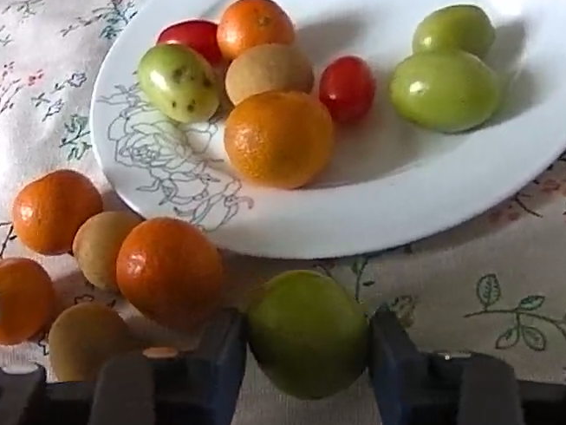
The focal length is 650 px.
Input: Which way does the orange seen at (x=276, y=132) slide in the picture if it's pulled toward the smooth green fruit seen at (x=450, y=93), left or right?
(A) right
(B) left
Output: A
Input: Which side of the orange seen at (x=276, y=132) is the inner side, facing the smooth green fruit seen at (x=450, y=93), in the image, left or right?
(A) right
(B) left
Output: A
